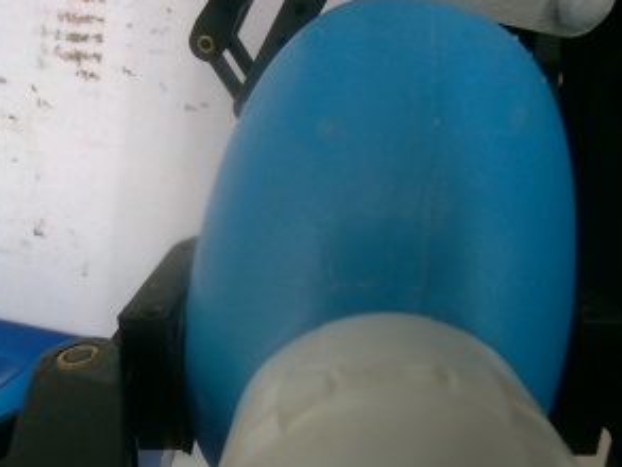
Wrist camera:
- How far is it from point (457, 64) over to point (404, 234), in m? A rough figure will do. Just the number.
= 0.03
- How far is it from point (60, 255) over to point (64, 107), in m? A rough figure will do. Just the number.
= 0.11
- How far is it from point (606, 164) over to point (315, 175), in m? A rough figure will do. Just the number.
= 0.35
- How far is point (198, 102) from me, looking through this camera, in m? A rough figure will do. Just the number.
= 0.30
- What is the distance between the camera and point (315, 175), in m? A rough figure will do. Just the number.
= 0.07
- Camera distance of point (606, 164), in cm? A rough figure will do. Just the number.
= 34
